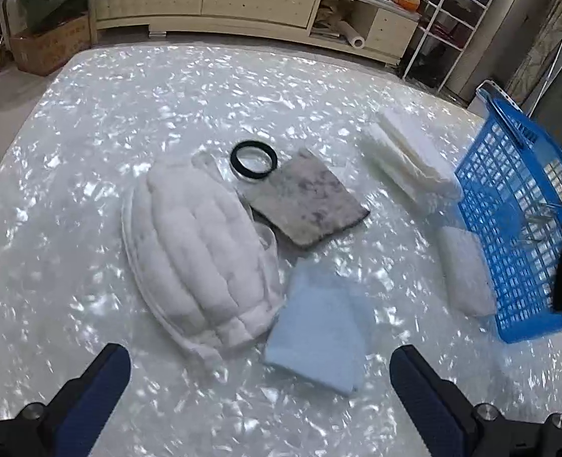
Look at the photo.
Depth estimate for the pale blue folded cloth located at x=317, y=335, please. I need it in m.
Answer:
0.206 m
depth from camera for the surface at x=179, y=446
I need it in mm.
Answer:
146 mm
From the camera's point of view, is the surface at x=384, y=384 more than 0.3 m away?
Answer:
no
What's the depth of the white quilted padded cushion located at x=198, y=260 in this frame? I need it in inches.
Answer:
7.7 in
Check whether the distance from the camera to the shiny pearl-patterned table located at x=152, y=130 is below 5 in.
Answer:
no
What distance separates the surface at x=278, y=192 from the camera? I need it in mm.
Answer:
261 mm
